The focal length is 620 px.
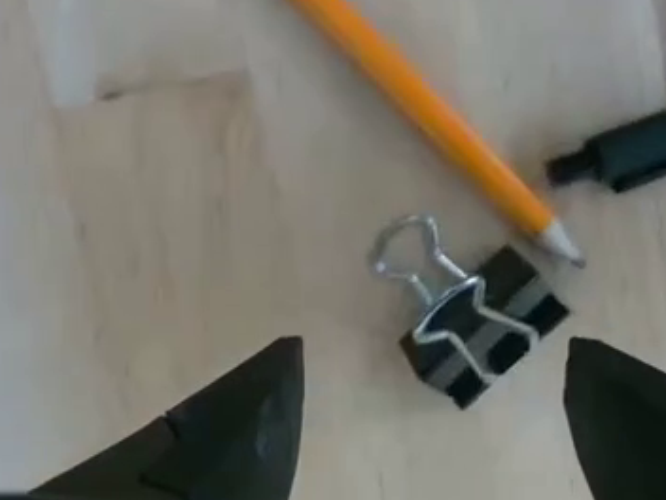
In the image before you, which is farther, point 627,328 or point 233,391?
point 627,328

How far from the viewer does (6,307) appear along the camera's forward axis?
14.2 cm

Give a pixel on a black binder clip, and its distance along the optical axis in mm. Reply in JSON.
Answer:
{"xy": [477, 328], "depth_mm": 128}

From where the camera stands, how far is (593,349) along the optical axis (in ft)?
0.31

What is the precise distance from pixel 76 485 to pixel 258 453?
0.081ft

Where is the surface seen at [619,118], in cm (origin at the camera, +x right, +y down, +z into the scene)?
(6.1, -2.8, 12.7)

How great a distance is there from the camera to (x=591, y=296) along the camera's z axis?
0.431 ft

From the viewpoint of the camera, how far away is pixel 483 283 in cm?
12.9

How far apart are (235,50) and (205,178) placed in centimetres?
2.8

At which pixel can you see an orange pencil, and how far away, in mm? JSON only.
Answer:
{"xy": [392, 88], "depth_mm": 128}

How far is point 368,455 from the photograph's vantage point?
0.14 metres

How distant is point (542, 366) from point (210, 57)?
98 millimetres

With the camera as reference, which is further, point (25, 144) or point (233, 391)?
point (25, 144)

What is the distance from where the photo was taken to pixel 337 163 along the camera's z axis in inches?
5.24

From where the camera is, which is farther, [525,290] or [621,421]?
[525,290]

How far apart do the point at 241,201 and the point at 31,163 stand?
0.05m

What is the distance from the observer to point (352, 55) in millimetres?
129

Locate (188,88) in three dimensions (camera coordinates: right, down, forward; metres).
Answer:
(-0.030, -0.034, 0.134)

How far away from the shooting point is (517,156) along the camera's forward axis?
0.13m
